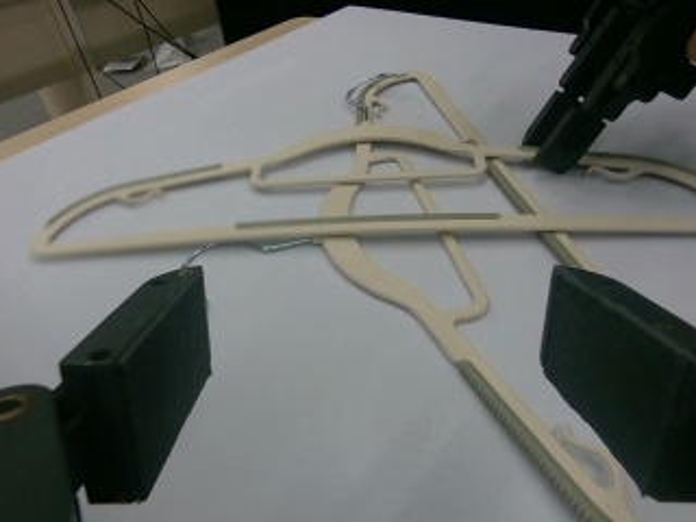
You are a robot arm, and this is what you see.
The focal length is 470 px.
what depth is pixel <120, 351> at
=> The depth is 2.6 inches.
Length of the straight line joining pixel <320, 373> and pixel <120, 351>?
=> Close to 5.7 inches.
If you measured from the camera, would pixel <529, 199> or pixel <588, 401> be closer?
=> Pixel <588, 401> is the nearer one.
